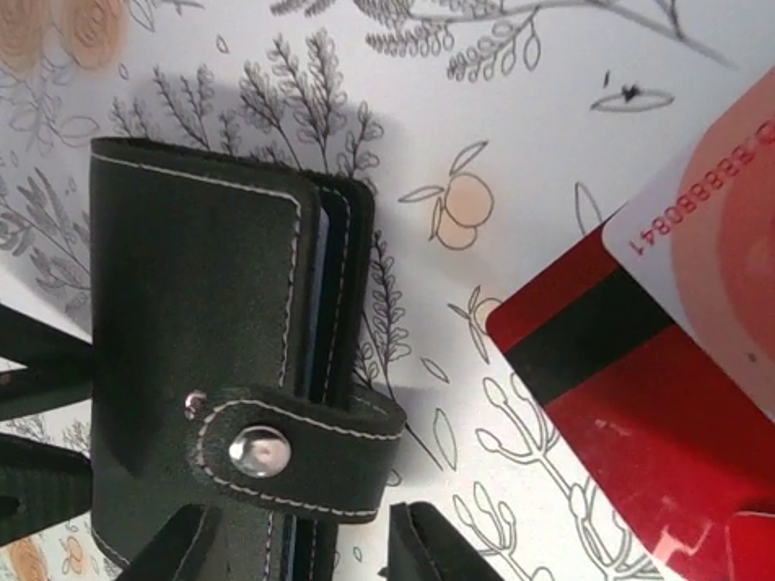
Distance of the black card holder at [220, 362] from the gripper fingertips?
5.4 cm
